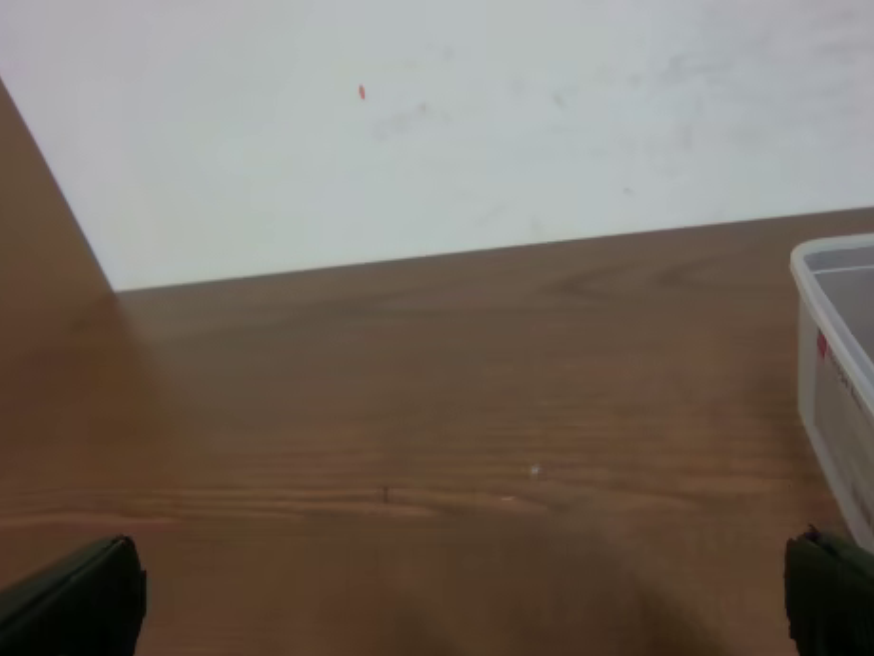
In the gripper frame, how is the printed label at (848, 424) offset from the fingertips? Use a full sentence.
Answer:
The TCP reaches the printed label at (848, 424) after a tool-frame translation of 141 millimeters right, 62 millimeters down and 131 millimeters forward.
